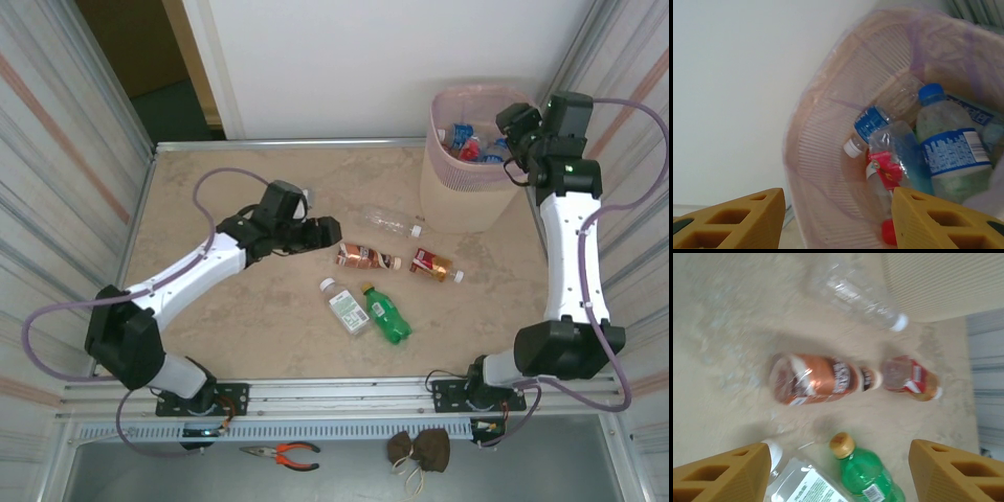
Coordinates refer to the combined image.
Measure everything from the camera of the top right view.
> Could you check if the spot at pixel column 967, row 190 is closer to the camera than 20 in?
Yes.
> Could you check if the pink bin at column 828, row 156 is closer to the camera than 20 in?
Yes.
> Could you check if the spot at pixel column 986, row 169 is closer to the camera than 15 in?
Yes.
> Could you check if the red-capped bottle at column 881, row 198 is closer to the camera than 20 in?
Yes.
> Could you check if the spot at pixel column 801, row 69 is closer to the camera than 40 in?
Yes.
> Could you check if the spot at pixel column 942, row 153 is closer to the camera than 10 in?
Yes.
